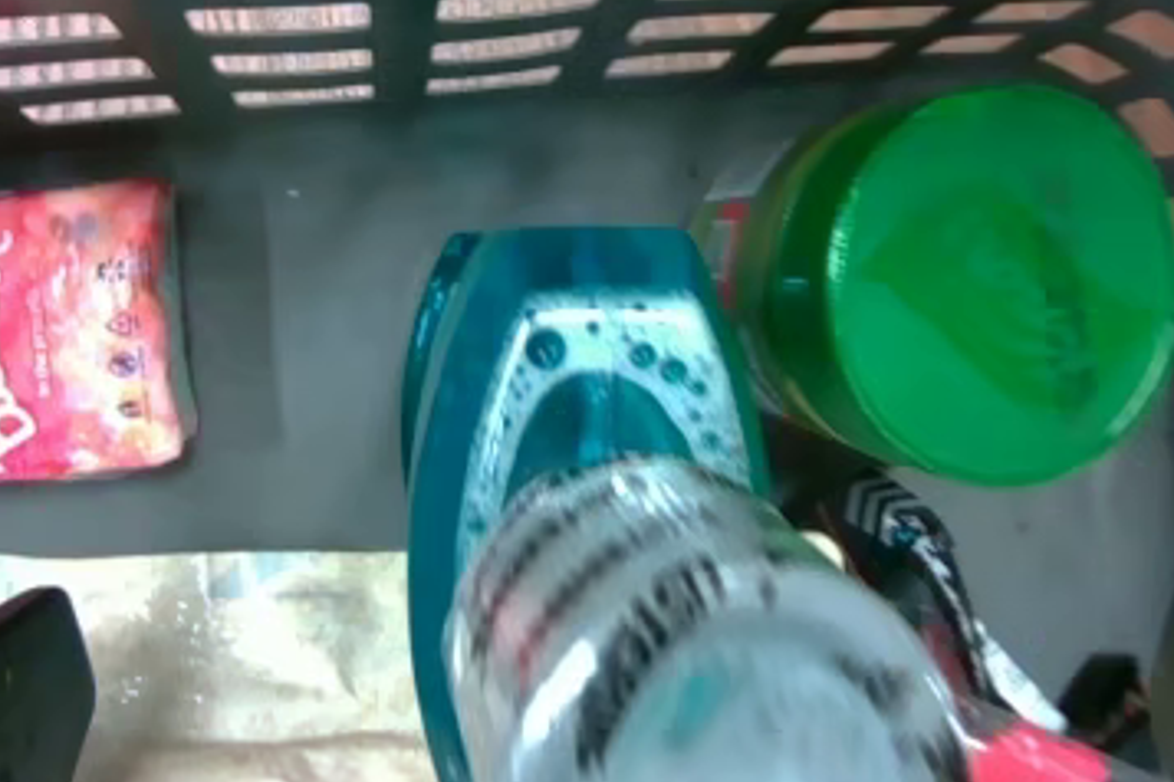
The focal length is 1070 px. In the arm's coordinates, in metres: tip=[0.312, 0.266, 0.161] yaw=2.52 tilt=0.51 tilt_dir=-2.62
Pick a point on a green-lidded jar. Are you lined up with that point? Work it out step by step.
Green-lidded jar: at (942, 251)
Spot straight below the gripper: (614, 649)
Error right in the image ≈ 0.066 m
Error up in the image ≈ 0.038 m
Image right, in the arm's axes = (cos(yaw), sin(yaw)) = (cos(2.52), sin(2.52)) = (-0.813, 0.582)
Image up, in the arm's axes = (-sin(yaw), cos(yaw)) = (-0.582, -0.813)
Move = error right · image right + error up · image up = 0.066 · (-0.813, 0.582) + 0.038 · (-0.582, -0.813) = (-0.076, 0.008) m
Target = tip + move = (0.312, 0.266) + (-0.076, 0.008) = (0.236, 0.274) m
Length of the move = √((-0.076)² + 0.008²) = 0.076 m
Lined up (within 0.02 m)? 0.076 ≥ 0.02, so no
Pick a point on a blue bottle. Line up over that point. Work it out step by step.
Blue bottle: at (577, 369)
Spot straight below the gripper: (614, 649)
Error right in the image ≈ -0.002 m
Error up in the image ≈ 0.024 m
Image right, in the arm's axes = (cos(yaw), sin(yaw)) = (cos(2.52), sin(2.52)) = (-0.813, 0.582)
Image up, in the arm's axes = (-sin(yaw), cos(yaw)) = (-0.582, -0.813)
Move = error right · image right + error up · image up = -0.002 · (-0.813, 0.582) + 0.024 · (-0.582, -0.813) = (-0.012, -0.021) m
Target = tip + move = (0.312, 0.266) + (-0.012, -0.021) = (0.300, 0.245) m
Length of the move = √((-0.012)² + (-0.021)²) = 0.024 m
Lined up already (within 0.02 m)? 0.024 ≥ 0.02, so no
